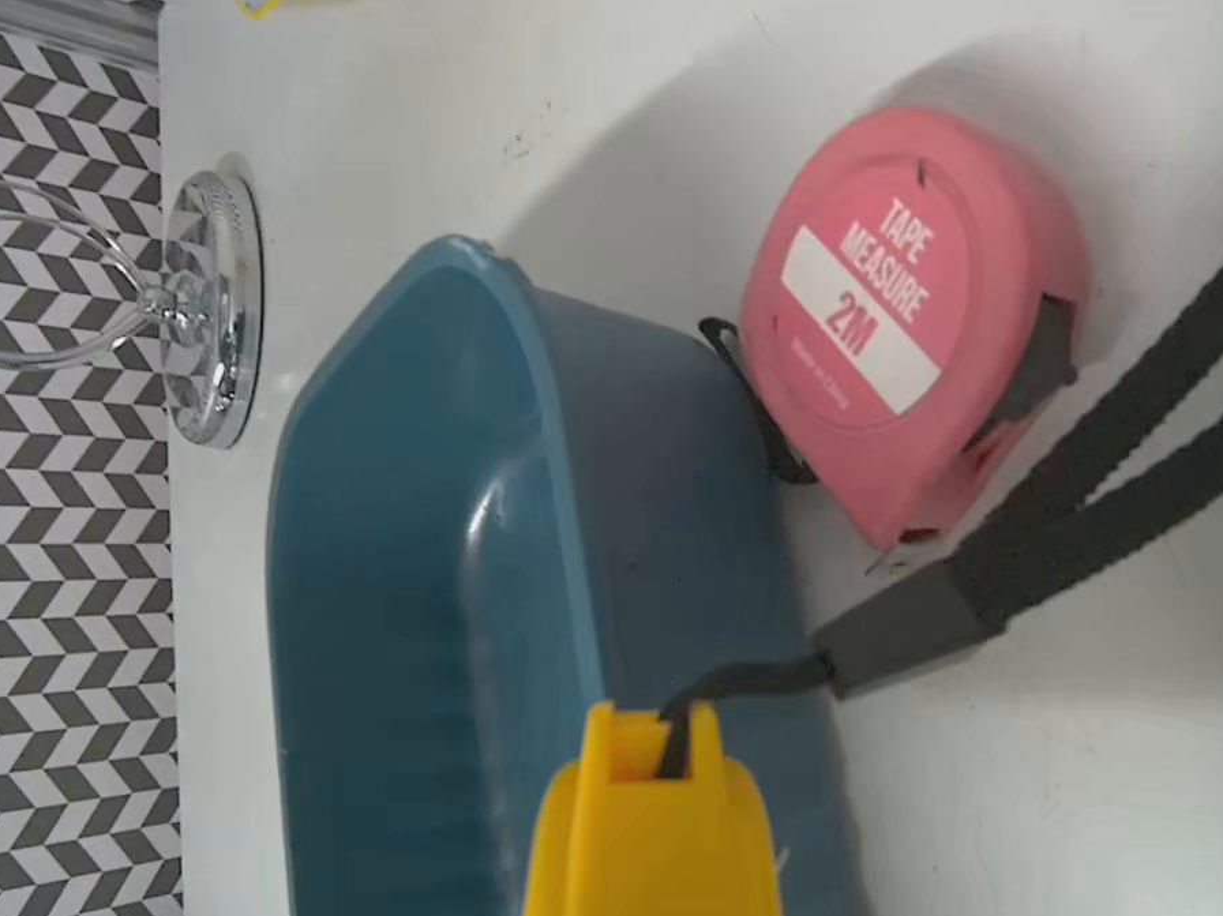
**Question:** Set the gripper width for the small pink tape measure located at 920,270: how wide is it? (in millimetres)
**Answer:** Roughly 57 millimetres

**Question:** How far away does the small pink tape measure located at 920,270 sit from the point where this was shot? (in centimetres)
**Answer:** Roughly 15 centimetres

